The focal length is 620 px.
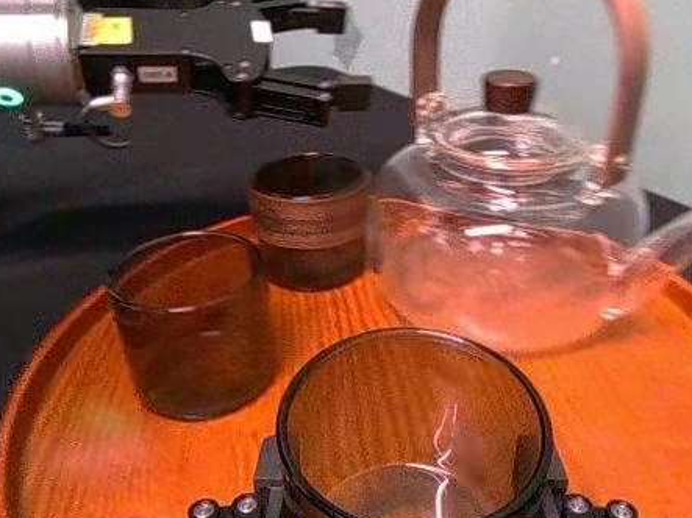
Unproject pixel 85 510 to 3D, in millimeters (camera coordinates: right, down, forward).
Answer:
(-99, 96, 236)

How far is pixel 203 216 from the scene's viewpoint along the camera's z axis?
0.474 m

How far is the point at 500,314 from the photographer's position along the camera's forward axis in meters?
0.285

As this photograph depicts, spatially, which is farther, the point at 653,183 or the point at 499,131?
the point at 653,183

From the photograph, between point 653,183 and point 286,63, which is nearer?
point 653,183

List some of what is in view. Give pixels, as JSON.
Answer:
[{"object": "glass", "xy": [414, 434]}]

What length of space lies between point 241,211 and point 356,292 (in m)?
0.159

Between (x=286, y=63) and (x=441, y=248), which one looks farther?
(x=286, y=63)

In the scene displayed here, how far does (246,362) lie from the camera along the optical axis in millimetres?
275

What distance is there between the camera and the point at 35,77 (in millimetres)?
328

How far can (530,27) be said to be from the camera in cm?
54.5

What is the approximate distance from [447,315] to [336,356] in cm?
12.7

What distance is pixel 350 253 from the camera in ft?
1.154

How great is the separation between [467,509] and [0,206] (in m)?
0.472

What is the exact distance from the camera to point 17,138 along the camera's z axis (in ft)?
2.210

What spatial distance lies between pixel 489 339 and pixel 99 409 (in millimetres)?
184

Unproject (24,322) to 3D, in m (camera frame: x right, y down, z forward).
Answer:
(-0.184, 0.037, 0.363)

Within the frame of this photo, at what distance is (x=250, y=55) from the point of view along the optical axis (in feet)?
1.110
